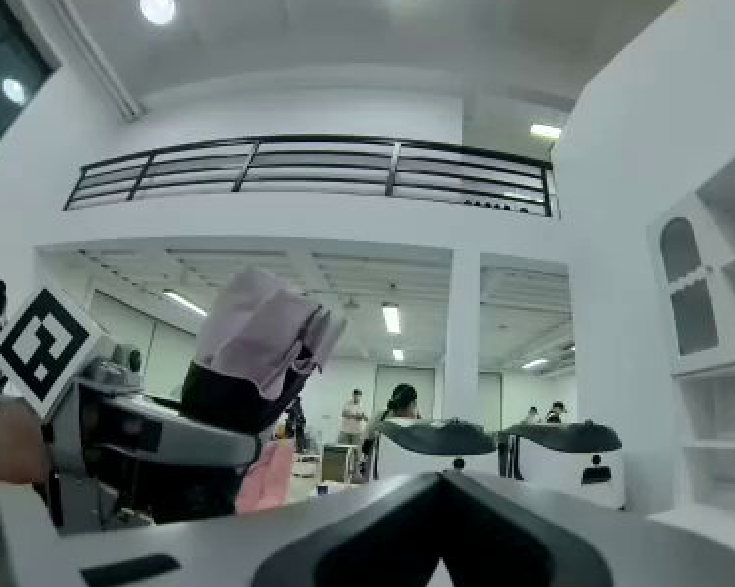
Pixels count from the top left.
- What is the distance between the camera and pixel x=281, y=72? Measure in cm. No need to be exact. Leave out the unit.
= 341
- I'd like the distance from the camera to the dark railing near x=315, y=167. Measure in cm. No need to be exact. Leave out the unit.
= 282
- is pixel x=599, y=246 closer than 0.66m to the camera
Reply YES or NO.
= NO
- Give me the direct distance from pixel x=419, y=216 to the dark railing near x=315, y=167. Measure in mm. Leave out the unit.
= 1193
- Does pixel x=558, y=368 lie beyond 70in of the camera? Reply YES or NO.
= YES
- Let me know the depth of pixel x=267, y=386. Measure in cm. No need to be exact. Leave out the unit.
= 20
